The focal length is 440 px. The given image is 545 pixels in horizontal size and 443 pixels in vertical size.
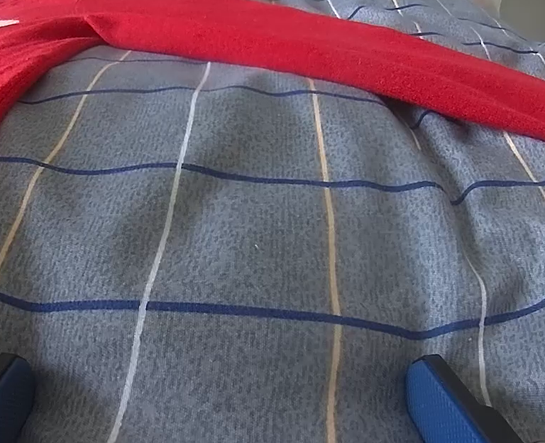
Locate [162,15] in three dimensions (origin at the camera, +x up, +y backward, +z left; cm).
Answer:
(12.6, -24.1, 6.4)

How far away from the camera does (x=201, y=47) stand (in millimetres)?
219

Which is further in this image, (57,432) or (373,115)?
(373,115)

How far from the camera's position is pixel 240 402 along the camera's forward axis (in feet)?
0.285

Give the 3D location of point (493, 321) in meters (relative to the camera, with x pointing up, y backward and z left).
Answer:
(-0.027, -0.110, -0.063)

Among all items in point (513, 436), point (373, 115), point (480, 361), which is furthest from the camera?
point (373, 115)

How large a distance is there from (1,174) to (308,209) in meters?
0.104

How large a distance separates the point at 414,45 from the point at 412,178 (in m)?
0.126

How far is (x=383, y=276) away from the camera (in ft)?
0.389

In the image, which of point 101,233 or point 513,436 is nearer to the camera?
point 513,436

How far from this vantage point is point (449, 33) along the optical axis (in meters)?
0.268

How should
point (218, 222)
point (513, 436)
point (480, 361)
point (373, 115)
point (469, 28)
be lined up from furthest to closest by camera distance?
point (469, 28) > point (373, 115) > point (218, 222) > point (480, 361) > point (513, 436)

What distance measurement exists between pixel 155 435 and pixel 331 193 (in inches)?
3.56

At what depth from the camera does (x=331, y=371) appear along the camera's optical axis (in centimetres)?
9.6

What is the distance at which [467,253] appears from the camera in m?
0.128

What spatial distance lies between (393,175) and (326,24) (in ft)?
0.498

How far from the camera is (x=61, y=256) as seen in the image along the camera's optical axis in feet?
0.357

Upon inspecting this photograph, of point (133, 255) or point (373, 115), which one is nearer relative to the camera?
point (133, 255)

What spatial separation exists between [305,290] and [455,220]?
0.062 m

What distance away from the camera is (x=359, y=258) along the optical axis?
122 millimetres

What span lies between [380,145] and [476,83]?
0.270 feet

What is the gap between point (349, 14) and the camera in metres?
0.296

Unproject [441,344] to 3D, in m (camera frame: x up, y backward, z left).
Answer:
(-0.031, -0.105, -0.045)
